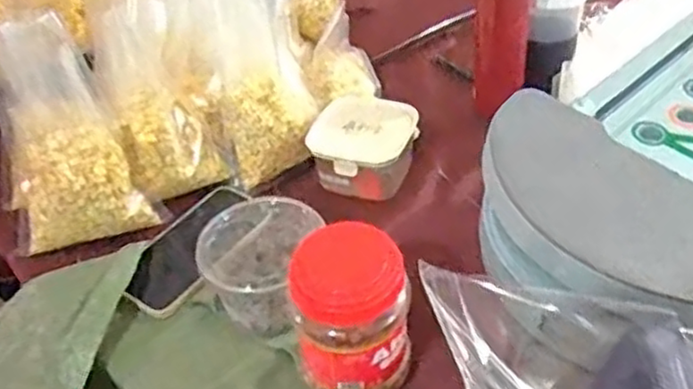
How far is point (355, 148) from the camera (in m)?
0.756
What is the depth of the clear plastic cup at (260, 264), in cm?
66.6
